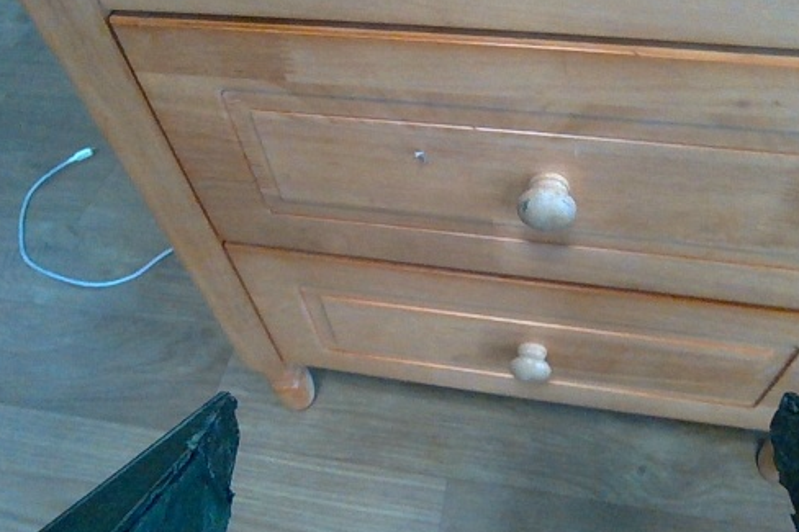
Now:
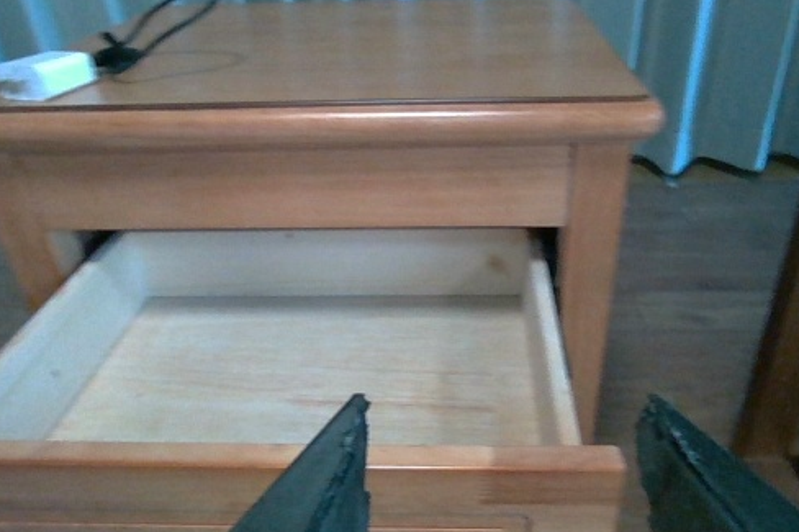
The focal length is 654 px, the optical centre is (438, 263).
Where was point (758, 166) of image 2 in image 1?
out of view
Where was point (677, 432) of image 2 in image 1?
on the gripper
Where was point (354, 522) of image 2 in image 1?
on the gripper
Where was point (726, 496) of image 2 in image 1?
on the gripper
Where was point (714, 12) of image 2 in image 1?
out of view
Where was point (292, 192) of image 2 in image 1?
out of view
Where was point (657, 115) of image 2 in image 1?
out of view
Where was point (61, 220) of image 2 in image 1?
out of view
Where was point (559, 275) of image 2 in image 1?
out of view
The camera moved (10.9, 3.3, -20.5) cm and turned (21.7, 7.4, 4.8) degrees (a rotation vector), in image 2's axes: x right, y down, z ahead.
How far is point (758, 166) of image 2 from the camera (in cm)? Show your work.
In image 1: out of view, so can't triangulate
Estimated depth ≈ 142.0 cm
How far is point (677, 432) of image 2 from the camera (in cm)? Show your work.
In image 1: it moves with the camera, so can't triangulate
Estimated depth ≈ 8.8 cm
